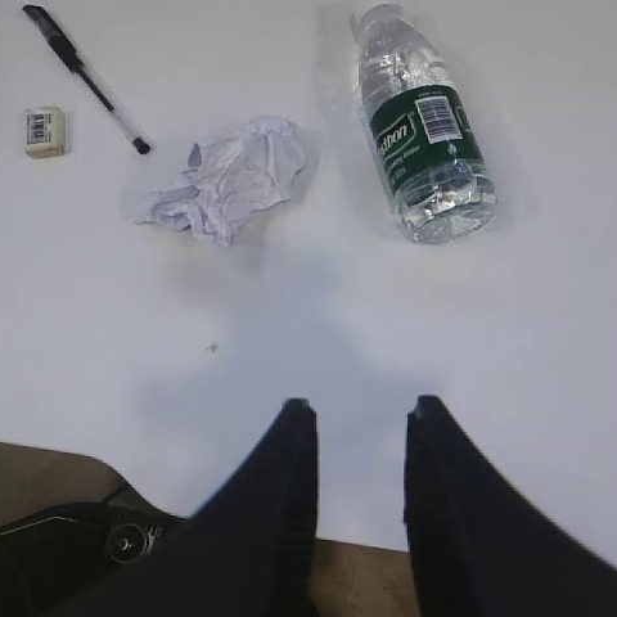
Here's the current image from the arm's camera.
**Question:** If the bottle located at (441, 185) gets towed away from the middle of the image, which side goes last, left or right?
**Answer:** Left.

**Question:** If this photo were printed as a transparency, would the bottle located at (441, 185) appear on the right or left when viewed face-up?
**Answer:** Right.

